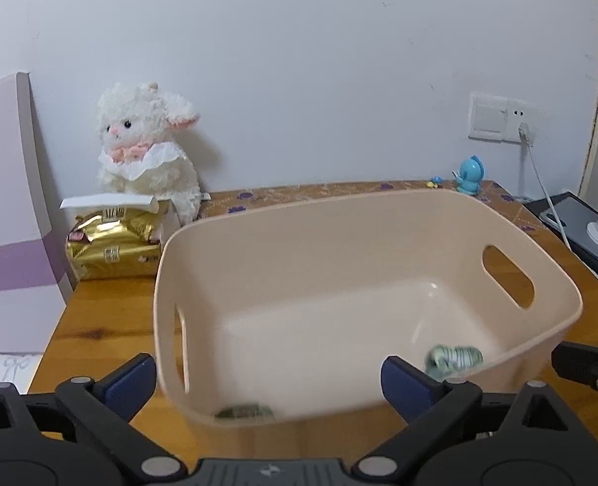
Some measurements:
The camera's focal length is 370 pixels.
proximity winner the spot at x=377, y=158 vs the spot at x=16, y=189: The spot at x=16, y=189
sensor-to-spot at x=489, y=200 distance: 0.618 meters
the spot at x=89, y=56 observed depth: 0.483 meters
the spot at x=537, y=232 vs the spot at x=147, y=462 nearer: The spot at x=147, y=462
